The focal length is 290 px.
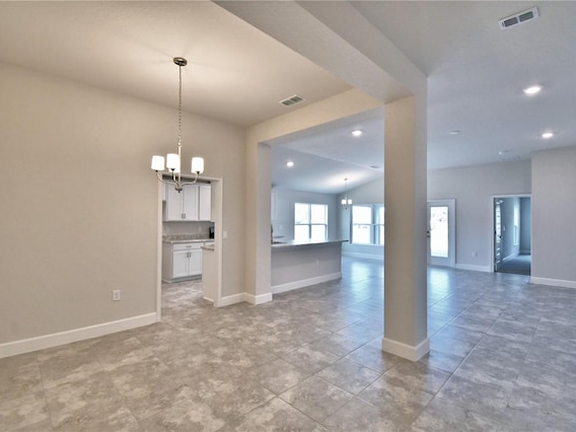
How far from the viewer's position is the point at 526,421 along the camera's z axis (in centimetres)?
194

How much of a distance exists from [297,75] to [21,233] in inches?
128

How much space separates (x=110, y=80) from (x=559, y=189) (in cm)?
793

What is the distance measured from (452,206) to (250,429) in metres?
8.12

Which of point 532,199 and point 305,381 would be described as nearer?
point 305,381

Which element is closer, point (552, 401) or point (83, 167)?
point (552, 401)

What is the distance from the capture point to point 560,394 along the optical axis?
2.24 metres

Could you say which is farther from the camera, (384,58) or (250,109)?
(250,109)

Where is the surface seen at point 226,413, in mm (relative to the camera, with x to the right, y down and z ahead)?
(-425, 1375, 2060)

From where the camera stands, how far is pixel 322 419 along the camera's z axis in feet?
6.50

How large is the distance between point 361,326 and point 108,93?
166 inches

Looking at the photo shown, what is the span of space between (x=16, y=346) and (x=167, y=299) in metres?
2.15

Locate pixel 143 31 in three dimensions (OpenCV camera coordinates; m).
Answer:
(-1.16, -1.49, 2.40)

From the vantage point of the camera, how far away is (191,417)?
2.02 m

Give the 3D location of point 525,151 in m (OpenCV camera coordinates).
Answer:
(5.09, -1.38, 6.16)

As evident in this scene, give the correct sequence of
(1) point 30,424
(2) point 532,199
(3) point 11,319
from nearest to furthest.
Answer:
(1) point 30,424 < (3) point 11,319 < (2) point 532,199

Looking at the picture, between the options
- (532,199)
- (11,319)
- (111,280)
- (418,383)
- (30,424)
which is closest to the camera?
(30,424)

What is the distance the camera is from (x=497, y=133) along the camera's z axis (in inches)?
197

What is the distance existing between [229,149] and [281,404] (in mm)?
3684

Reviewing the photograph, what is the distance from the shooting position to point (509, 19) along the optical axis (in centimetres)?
213

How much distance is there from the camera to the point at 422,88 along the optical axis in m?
2.94

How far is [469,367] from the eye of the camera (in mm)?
2668

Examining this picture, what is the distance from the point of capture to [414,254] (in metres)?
2.81
